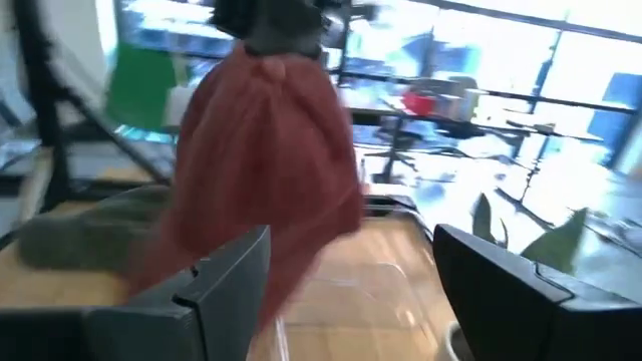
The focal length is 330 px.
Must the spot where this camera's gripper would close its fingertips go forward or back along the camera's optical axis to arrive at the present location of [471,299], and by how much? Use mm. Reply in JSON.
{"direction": "back", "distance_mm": 25}

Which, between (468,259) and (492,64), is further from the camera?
(492,64)

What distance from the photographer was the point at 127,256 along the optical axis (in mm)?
465

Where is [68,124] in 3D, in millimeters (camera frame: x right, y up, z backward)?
(-475, 103, -589)

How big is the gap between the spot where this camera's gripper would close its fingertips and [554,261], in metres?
0.316

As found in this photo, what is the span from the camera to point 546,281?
0.067 metres

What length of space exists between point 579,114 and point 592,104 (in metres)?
0.153

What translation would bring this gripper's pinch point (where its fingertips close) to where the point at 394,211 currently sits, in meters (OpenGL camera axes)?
(0.150, -0.053, -0.665)

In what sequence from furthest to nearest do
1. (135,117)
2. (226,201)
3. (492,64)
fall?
1. (492,64)
2. (135,117)
3. (226,201)

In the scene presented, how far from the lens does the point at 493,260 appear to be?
0.078 m

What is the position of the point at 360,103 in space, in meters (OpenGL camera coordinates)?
(0.131, 0.305, -1.281)

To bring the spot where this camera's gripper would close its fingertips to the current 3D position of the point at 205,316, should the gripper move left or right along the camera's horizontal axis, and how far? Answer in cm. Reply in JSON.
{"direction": "left", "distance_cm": 3.3}

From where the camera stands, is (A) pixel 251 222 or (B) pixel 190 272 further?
(A) pixel 251 222

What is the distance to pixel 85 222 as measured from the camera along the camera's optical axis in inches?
18.82

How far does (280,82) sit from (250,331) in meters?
0.143

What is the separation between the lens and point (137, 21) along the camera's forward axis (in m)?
2.639

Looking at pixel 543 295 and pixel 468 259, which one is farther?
pixel 468 259

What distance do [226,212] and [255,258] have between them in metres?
0.118

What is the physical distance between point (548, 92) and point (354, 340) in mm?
3786

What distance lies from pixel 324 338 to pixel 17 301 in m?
0.390

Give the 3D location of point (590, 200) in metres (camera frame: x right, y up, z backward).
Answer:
(2.419, -0.175, -2.957)

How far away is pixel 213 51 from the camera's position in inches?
109.02

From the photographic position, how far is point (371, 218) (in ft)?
2.442

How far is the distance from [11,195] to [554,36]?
401.1 cm

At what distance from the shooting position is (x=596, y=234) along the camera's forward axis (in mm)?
2509

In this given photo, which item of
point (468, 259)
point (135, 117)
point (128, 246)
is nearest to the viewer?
point (468, 259)

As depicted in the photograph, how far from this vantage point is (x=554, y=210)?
2.736 metres
